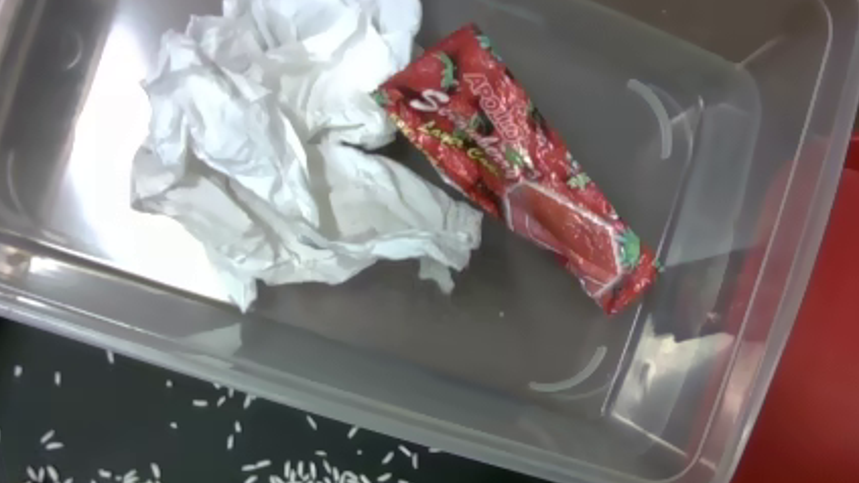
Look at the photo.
* **max dimension of the red wrapper:** 5 inches
* **estimated 3D distance, the red wrapper seen at (457, 104) to the white napkin seen at (299, 208):** 3 inches
